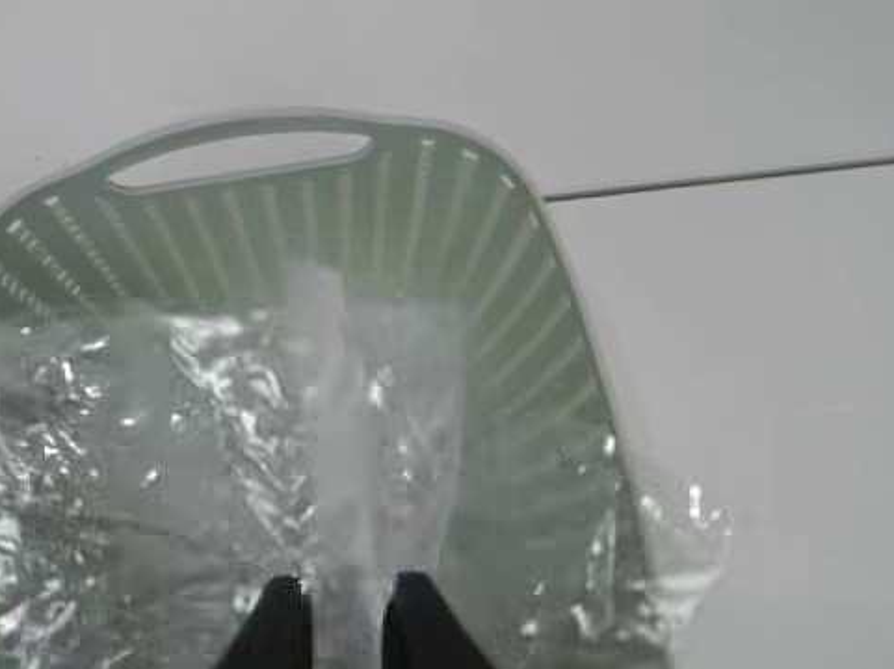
(1) if the hand moves 300 mm straight ahead, does it still fall short of the basket at column 32, row 261
(Y/N)
Solution: N
(2) What is the two-direction offset between the gripper axis and the basket at column 32, row 261, in mm? No need to be exact.
Solution: Left: 79 mm, up: 9 mm
(3) Looking at this frame, how far are the fingertips from the sheet at column 181, row 465, in mm? No need to be exact.
Solution: 161 mm
